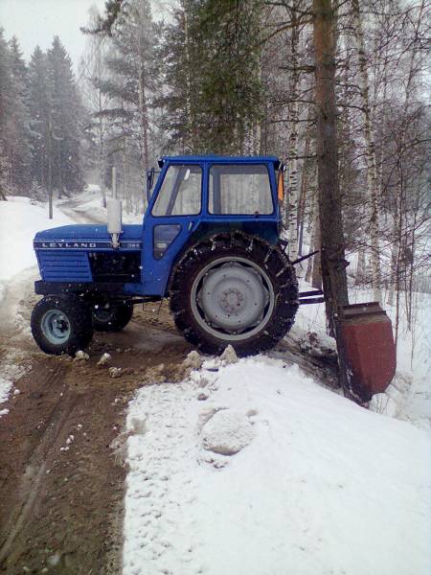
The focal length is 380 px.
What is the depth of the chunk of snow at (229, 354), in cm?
368.2
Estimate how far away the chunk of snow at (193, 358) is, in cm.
381.1
